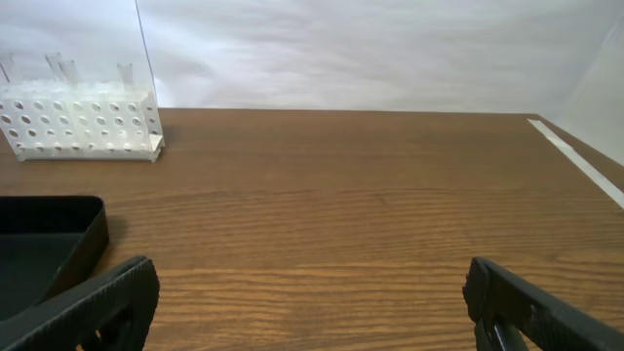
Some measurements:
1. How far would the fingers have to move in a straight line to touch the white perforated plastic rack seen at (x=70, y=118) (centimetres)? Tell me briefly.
About 42.9 centimetres from the white perforated plastic rack seen at (x=70, y=118).
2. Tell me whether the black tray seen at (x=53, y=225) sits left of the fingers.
yep
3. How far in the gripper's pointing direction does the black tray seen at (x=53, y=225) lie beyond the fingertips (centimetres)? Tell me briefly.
Roughly 15.0 centimetres ahead of the tips.
